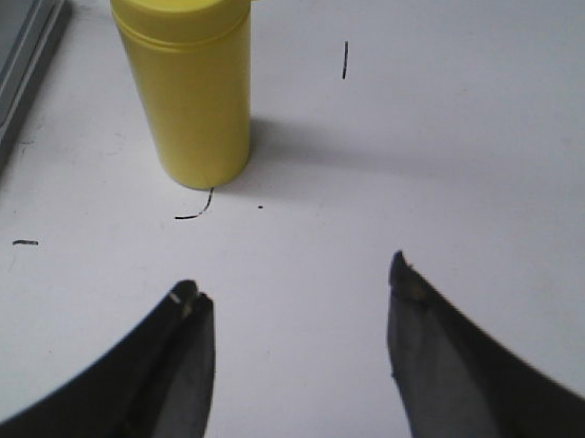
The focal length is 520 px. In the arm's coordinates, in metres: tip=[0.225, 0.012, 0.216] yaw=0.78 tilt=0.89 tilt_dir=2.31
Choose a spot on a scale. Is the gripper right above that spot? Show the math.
Scale: pixel (10, 14)
Going straight down, the gripper lands at: (283, 413)
Error right in the image ≈ -0.188 m
Error up in the image ≈ 0.248 m
Image right, in the arm's axes = (cos(yaw), sin(yaw)) = (cos(0.78), sin(0.78)) = (0.711, 0.703)
Image up, in the arm's axes = (-sin(yaw), cos(yaw)) = (-0.703, 0.711)
Move = error right × image right + error up × image up = -0.188 × (0.711, 0.703) + 0.248 × (-0.703, 0.711) = (-0.308, 0.044) m
New position = tip + move = (0.225, 0.012) + (-0.308, 0.044) = (-0.083, 0.056) m
Distance to move = √((-0.308)² + 0.044²) = 0.311 m
Lined up (within 0.02 m)? 0.311 ≥ 0.02, so no
